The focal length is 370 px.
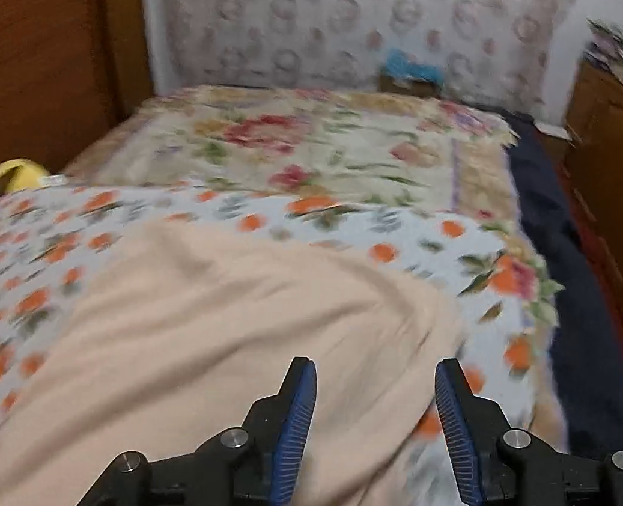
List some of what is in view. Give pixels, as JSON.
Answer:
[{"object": "brown wardrobe", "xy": [5, 64]}]

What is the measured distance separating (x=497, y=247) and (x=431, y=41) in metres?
1.77

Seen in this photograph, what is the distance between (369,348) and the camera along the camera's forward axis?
15.9 centimetres

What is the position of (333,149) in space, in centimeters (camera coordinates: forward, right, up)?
(90.6, 4.9, 25.7)

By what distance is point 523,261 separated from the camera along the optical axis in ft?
0.68

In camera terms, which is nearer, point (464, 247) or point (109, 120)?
point (464, 247)

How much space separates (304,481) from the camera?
115mm

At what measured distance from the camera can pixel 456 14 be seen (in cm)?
144.0

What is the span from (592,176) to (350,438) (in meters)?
1.77

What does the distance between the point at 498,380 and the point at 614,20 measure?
2.15 meters

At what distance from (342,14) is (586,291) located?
169.8 centimetres

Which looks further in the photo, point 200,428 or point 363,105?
point 363,105

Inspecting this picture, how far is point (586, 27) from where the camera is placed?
123.8 centimetres

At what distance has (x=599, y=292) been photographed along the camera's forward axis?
51.3 cm

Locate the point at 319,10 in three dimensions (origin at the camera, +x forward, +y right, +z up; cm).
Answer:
(159.3, -1.3, 122.5)

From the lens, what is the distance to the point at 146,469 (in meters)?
0.07

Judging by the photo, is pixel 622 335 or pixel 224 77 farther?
pixel 224 77

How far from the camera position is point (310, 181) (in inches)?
30.86
